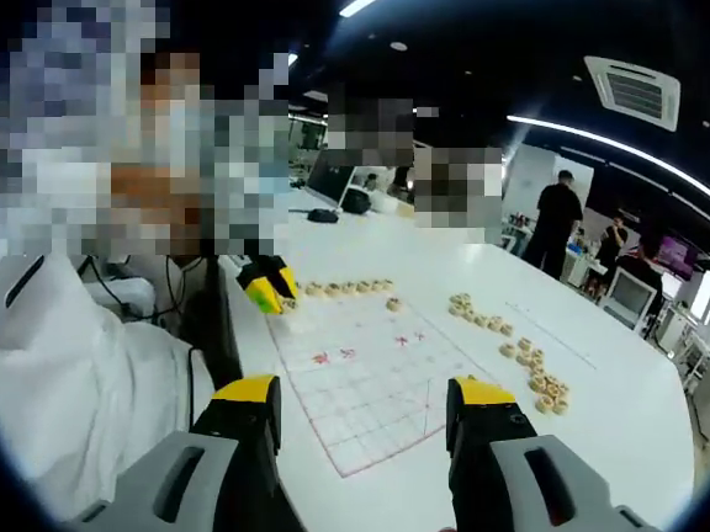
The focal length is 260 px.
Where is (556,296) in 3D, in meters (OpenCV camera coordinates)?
(0.687, 0.111, 0.689)

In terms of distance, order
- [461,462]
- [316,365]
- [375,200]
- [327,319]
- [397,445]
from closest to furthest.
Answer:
[461,462] → [397,445] → [316,365] → [327,319] → [375,200]

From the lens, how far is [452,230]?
120.9 centimetres

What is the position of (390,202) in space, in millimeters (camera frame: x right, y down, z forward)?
(159, -289, 1152)

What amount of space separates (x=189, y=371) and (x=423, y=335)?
0.329 metres

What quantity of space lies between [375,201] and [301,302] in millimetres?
844

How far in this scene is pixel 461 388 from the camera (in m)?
0.094

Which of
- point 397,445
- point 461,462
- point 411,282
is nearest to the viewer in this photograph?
point 461,462

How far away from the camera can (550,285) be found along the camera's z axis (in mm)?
785

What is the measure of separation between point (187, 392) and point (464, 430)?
288 millimetres

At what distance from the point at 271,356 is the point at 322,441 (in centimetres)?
11.6

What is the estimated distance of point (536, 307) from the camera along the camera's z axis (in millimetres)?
570

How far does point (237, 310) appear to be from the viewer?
0.327 meters

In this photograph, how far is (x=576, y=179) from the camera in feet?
9.507

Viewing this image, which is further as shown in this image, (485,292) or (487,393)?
(485,292)

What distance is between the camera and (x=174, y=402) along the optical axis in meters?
0.202

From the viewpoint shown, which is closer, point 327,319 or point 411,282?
point 327,319

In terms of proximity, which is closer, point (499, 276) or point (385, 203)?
point (499, 276)

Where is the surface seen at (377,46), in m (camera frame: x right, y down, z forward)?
(0.276, -2.951, 2.547)

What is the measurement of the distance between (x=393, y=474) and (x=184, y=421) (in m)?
0.213

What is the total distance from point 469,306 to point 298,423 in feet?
1.297

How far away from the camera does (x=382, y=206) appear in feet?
3.757

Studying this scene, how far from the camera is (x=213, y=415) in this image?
7.0 cm
